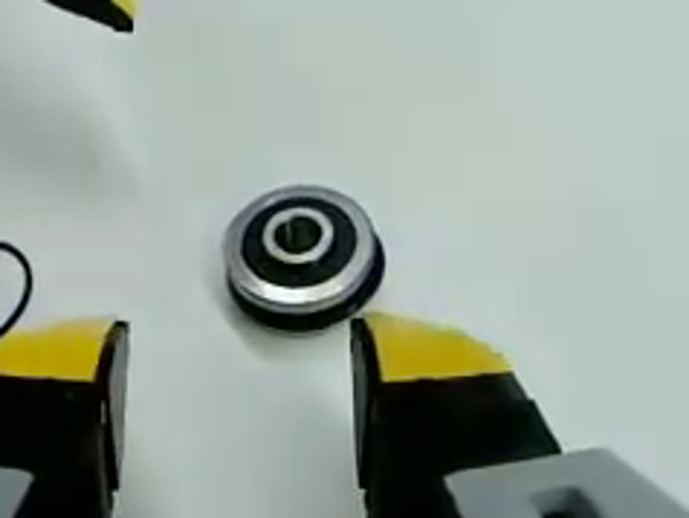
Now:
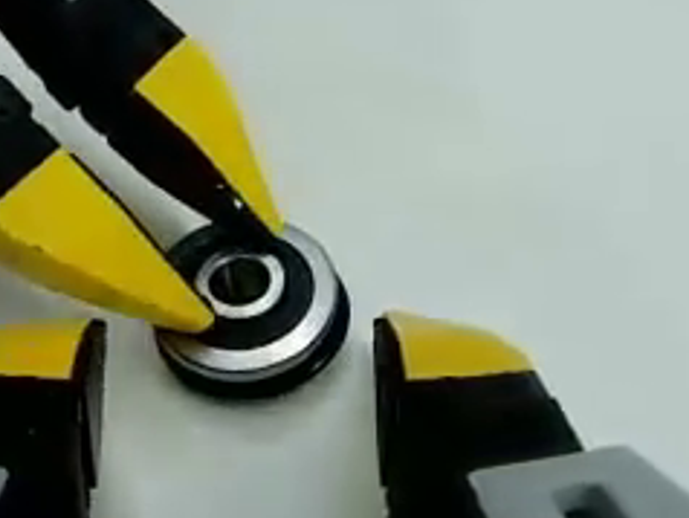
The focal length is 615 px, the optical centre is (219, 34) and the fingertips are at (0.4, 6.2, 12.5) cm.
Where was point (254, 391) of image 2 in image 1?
[306, 323]
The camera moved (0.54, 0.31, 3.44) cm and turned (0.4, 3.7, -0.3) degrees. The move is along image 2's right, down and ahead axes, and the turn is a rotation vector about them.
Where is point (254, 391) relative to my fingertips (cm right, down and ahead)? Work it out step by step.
In image 1: (306, 323)
Lens distortion: too large to triangulate
Depth ≈ 11.4 cm
Right of the camera ≈ 0.7 cm
Down from the camera ≈ 7.6 cm
From the fingertips = (right, down, depth) - fingertips = (0.7, 7.6, 11.4) - (0.4, 6.2, 12.5) = (0.3, 1.4, -1.1) cm
If I closed now, would that point be between the fingertips? maybe
